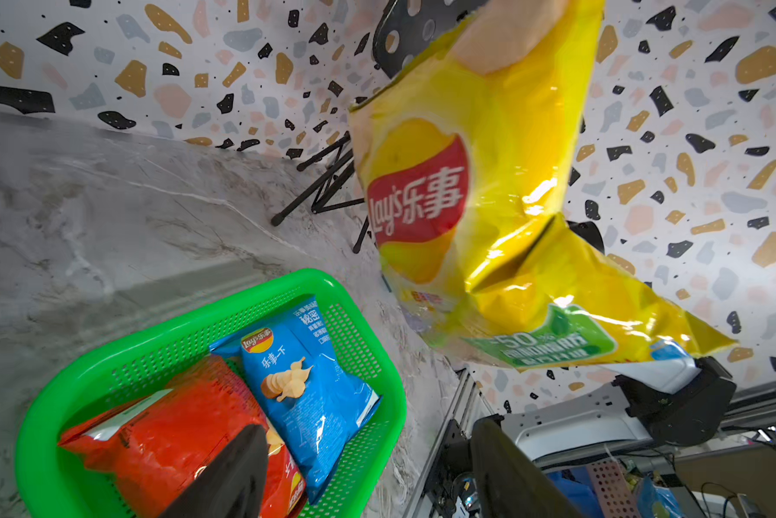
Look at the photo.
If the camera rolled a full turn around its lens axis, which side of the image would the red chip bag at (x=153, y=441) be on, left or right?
left
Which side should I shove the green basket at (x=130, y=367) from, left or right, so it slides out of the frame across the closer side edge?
right
